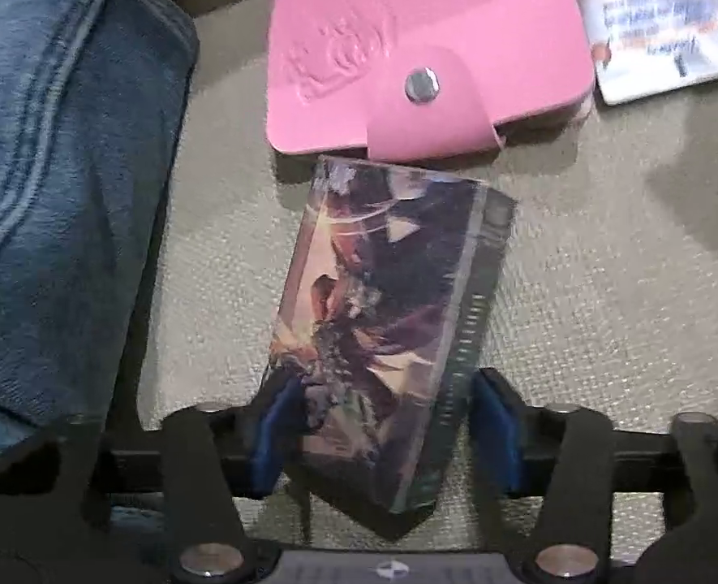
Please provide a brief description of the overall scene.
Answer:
A gripper with dark arms and blue pads is positioned around a small box decorated with a colourful fantasy-style illustration. The box lies on a light, woven fabric surface, with a pink case fastened by a metal snap just beyond it. Blue denim is visible on the left, and part of a white printed card appears in the upper right corner.
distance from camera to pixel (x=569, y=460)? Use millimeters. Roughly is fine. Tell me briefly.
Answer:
The distance between the lens and pixel (x=569, y=460) is 84 millimeters.
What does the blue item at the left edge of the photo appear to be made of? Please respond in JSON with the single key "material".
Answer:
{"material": "denim"}
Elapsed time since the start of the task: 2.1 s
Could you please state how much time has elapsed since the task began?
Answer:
2.1 seconds
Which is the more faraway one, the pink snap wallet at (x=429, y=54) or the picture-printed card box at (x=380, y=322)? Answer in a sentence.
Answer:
Between the pink snap wallet at (x=429, y=54) and the picture-printed card box at (x=380, y=322), the greater distance from the camera belongs to the pink snap wallet.
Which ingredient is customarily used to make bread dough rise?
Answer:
Yeast
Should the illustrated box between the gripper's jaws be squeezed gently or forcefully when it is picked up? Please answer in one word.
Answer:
Gently
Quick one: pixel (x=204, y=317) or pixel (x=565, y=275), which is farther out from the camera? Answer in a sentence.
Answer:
Measured from the camera, the farther of pixel (x=565, y=275) and pixel (x=204, y=317) is pixel (x=204, y=317).
